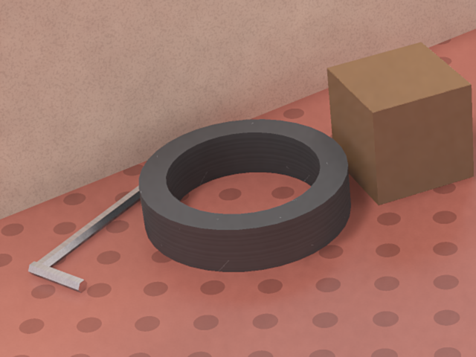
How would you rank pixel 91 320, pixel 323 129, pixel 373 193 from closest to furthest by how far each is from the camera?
pixel 91 320, pixel 373 193, pixel 323 129

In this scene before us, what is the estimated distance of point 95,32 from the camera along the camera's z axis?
0.805 metres

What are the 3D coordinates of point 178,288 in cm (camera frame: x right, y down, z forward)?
(-2.8, 5.2, 75.2)

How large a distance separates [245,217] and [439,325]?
0.107 metres

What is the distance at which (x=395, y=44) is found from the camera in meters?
0.918

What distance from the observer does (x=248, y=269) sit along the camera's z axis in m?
0.758

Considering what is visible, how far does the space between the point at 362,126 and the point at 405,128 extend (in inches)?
0.84

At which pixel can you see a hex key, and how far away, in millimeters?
(76, 242), 787 millimeters

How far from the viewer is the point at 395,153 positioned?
0.784 metres

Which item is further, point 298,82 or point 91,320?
point 298,82

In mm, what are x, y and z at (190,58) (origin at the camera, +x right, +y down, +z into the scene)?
(-25, -63, 843)

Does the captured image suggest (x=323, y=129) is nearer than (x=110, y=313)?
No

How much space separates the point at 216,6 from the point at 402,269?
0.183 meters

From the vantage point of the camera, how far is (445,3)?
3.040ft

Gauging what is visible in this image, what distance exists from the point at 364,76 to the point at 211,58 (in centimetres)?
9.3

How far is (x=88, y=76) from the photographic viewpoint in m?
0.813

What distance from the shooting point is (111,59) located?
81.7 centimetres

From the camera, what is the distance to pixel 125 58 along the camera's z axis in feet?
2.694
